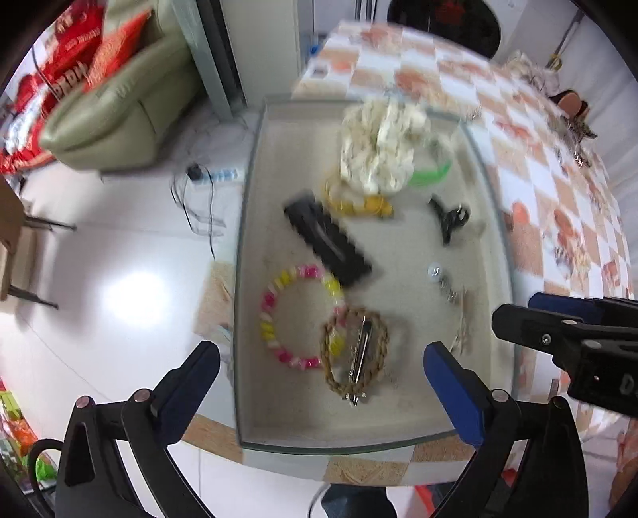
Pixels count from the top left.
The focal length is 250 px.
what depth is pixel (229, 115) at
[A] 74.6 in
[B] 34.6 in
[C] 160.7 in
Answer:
B
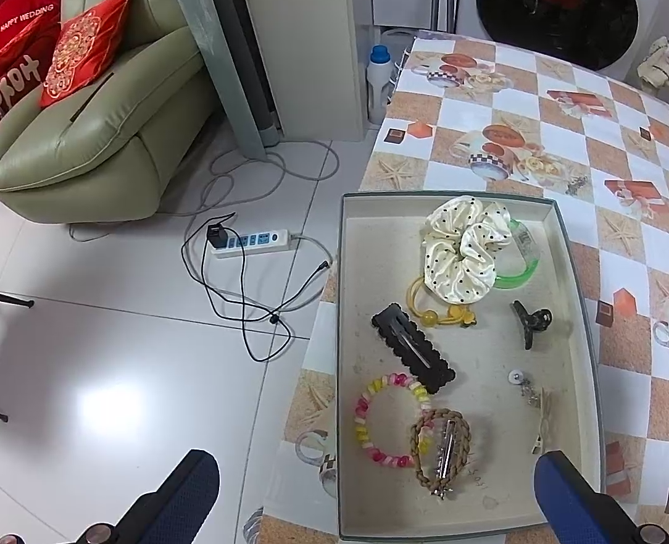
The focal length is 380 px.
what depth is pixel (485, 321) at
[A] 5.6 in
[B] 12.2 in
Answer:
B
